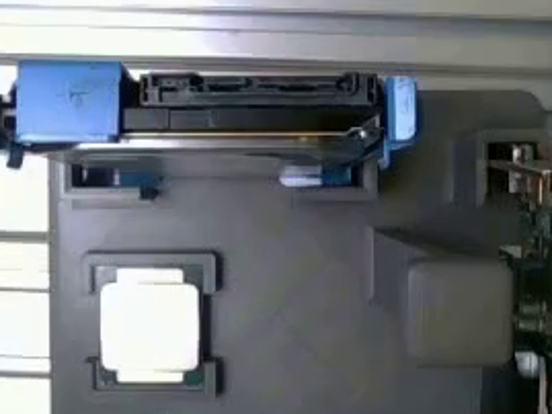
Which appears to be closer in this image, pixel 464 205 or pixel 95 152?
pixel 95 152

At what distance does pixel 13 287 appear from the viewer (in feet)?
1.199

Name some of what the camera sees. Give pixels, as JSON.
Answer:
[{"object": "grey holder", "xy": [415, 230]}]

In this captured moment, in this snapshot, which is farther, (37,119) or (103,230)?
(103,230)

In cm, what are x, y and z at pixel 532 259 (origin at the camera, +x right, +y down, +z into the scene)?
(9.3, 1.9, 29.6)

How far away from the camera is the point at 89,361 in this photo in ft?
1.142

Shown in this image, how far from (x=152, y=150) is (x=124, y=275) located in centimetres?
13.8

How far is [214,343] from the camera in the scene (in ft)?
1.169

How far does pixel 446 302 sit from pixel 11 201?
222 millimetres

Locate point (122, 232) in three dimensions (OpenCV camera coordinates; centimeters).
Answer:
(-6.8, 1.1, 35.4)

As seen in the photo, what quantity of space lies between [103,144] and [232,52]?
0.170 m

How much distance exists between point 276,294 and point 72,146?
0.167m

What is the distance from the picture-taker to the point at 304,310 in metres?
0.356

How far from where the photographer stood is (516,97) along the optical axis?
0.357 metres

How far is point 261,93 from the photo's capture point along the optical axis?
20.6 centimetres

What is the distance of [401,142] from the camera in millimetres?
201

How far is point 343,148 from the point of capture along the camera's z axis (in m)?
0.225
